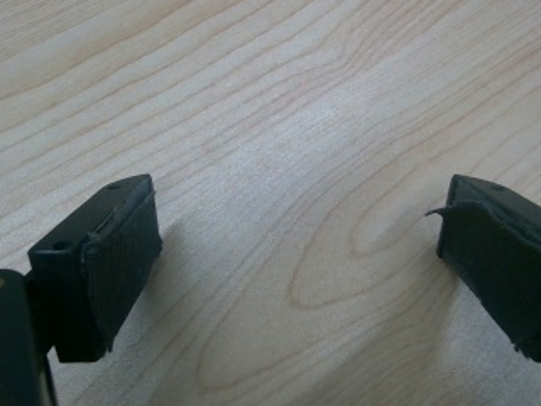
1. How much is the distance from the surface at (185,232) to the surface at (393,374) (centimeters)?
Straight-line distance, the surface at (185,232) to the surface at (393,374): 6 centimeters.
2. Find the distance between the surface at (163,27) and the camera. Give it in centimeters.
In camera coordinates, the surface at (163,27) has a depth of 14 centimeters.
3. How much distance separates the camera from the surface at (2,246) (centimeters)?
The camera sees the surface at (2,246) at a depth of 10 centimeters.
